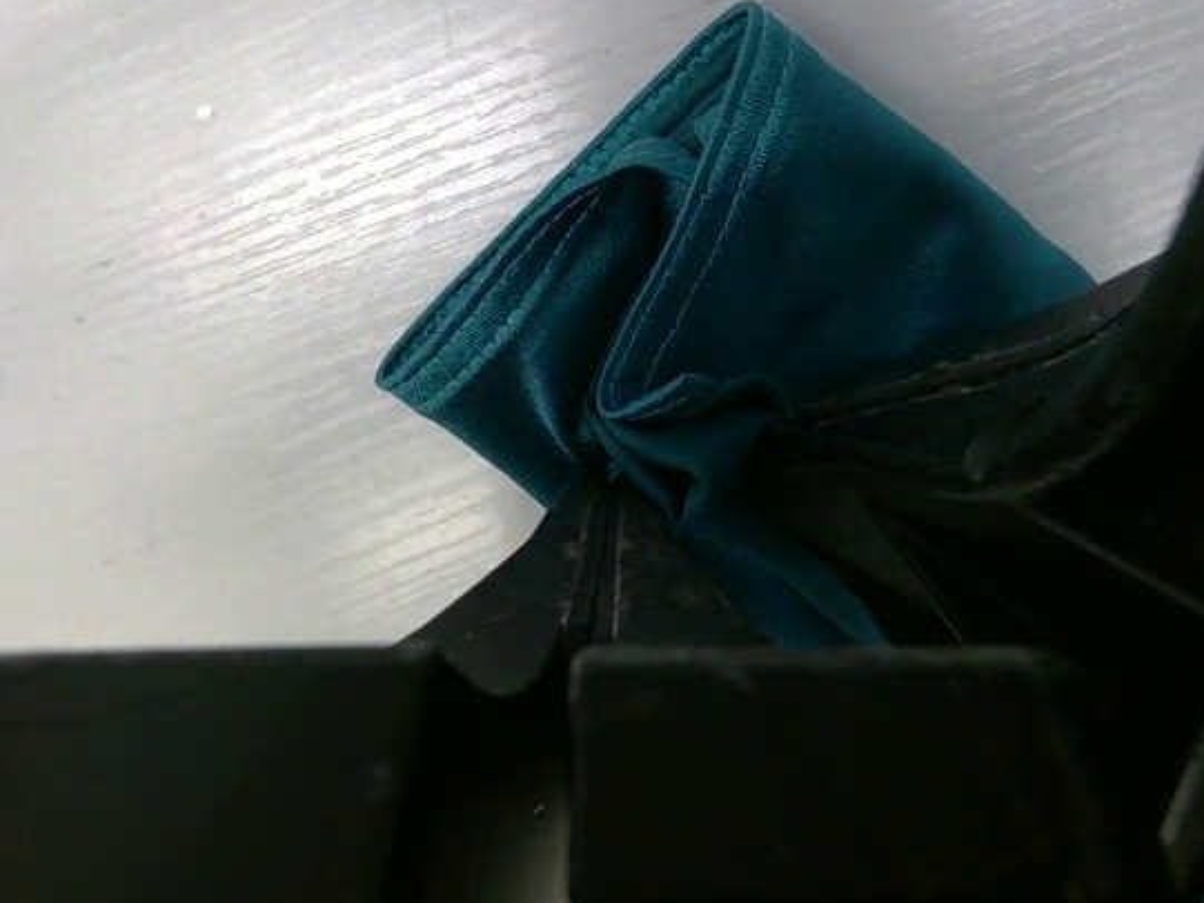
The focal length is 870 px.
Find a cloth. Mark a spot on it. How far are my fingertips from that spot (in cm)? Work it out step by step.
Where the fingertips would meet: at (612, 490), depth ≈ 14.9 cm
Cloth: at (757, 239), depth ≈ 12.1 cm
Ahead = object depth - fingertip depth = 12.1 - 14.9 = -2.8 cm
Right of the fingertips ≈ 2.1 cm
Down from the fingertips ≈ -3.8 cm
Total distance = sqrt(ahead^2 + right^2 + down^2) = sqrt((-2.8)^2 + 2.1^2 + (-3.8)^2) = 5.2 cm
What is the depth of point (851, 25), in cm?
13.1
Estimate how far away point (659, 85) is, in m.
0.128
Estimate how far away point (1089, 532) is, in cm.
5.9
